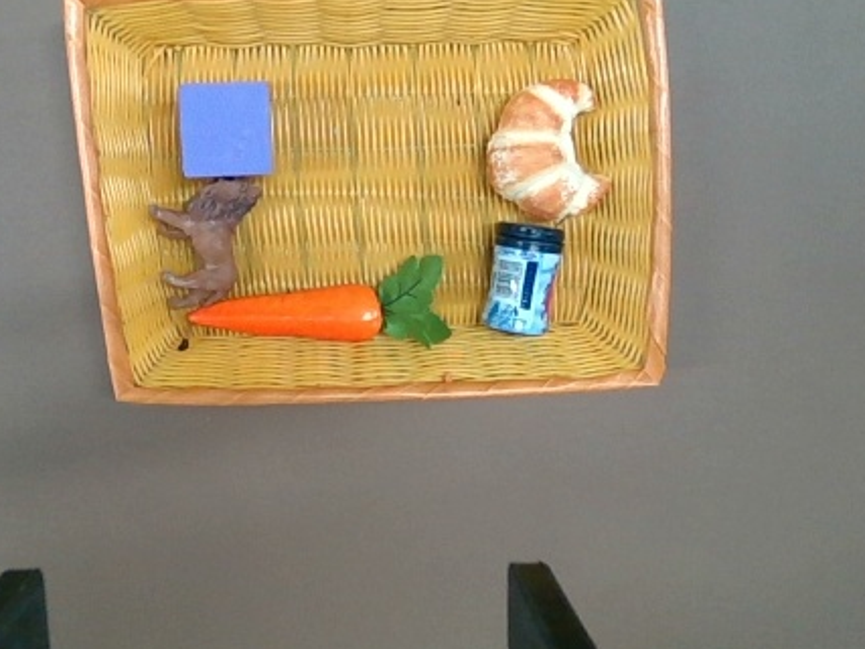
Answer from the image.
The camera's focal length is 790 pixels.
To reach the carrot at (343, 313), the hand has to go right.
For a straight-on approach to the croissant, shift the end effector 15.6 cm right and 10.1 cm up.
Relative to where the jaws point in the wrist view, the can is 4.1 cm up.
Depth-wise, along the approach, the can lies in front of the fingers by 40.5 cm.
The approach-axis offset between the TCP and the croissant is 40.1 cm.
Only counting the approach direction, the carrot at (343, 313) is forward of the fingertip plane by 41.8 cm.
